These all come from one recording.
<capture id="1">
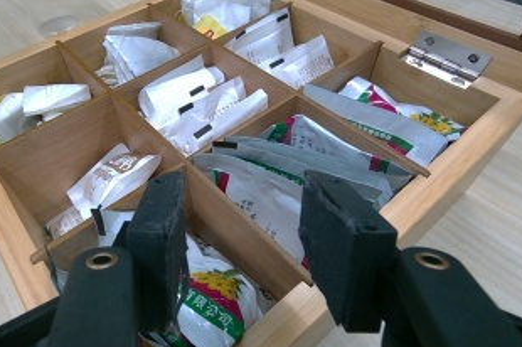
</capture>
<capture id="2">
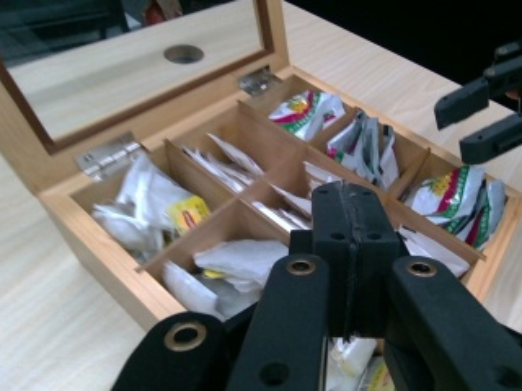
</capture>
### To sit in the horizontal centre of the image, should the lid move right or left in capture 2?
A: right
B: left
A: right

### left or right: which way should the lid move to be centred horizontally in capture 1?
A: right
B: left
B: left

